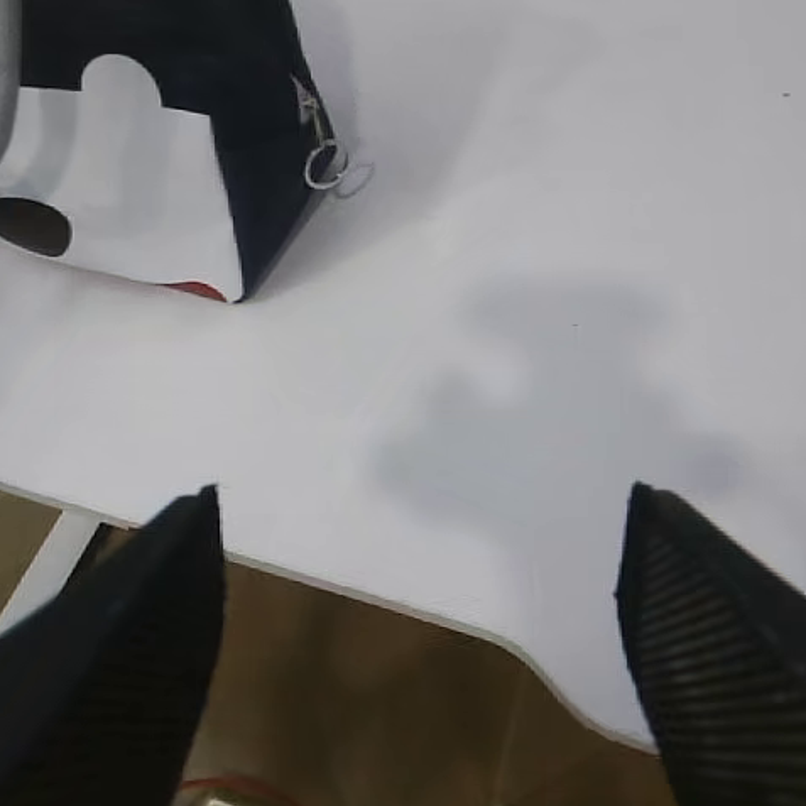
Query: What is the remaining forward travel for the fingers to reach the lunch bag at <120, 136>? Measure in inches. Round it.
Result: 13
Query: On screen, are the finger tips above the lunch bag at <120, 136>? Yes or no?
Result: No.
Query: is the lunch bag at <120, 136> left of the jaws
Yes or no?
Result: Yes.
